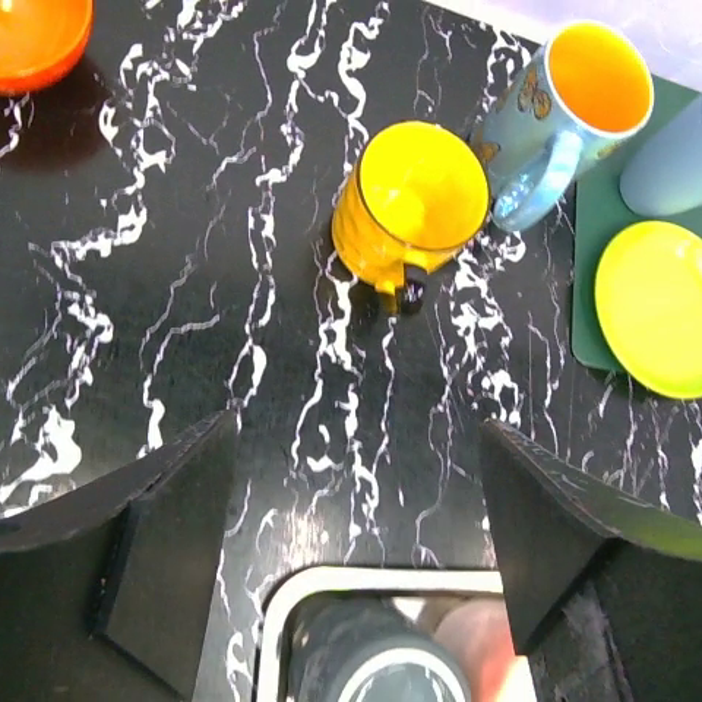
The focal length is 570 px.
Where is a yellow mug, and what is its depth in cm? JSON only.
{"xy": [416, 193], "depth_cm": 41.3}
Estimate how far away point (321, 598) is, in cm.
36.4
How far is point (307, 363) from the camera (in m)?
0.39
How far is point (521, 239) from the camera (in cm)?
46.3
